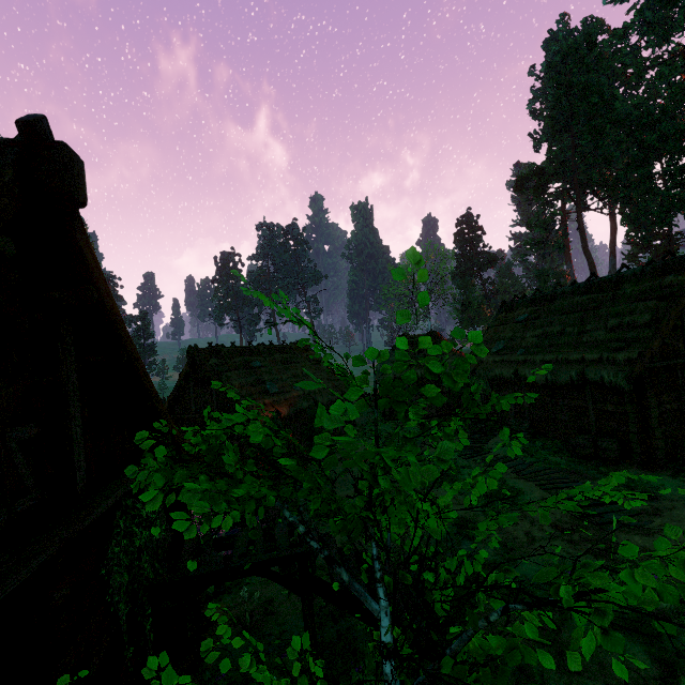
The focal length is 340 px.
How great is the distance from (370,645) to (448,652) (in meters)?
0.57

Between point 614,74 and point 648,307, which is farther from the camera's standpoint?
point 614,74

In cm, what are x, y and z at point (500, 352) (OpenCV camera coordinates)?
(959, 62, 2081)

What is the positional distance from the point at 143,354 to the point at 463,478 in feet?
225

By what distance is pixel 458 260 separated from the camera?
58.1 metres

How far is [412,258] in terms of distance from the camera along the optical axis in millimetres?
2072

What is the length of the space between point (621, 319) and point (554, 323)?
3.92 m

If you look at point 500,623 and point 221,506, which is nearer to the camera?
point 221,506

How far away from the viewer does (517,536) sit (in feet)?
30.4

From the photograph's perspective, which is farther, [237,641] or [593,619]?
[237,641]

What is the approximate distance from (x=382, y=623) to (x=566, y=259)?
73.5m

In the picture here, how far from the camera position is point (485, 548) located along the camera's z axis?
8859 mm

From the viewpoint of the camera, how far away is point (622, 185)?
37125mm

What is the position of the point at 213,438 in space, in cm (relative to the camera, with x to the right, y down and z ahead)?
(-127, 94, 336)

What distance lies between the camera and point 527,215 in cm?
7538

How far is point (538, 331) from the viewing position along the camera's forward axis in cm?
1912

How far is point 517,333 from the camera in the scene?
2098 centimetres

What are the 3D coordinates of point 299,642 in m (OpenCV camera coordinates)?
(-0.29, 2.04, 2.33)

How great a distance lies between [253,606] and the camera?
7125 millimetres

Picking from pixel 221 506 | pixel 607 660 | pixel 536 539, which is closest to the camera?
pixel 221 506

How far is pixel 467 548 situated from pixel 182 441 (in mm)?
7595

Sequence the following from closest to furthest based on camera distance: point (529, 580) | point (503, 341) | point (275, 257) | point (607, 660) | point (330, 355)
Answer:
point (330, 355) → point (607, 660) → point (529, 580) → point (503, 341) → point (275, 257)

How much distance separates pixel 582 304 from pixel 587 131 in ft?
103
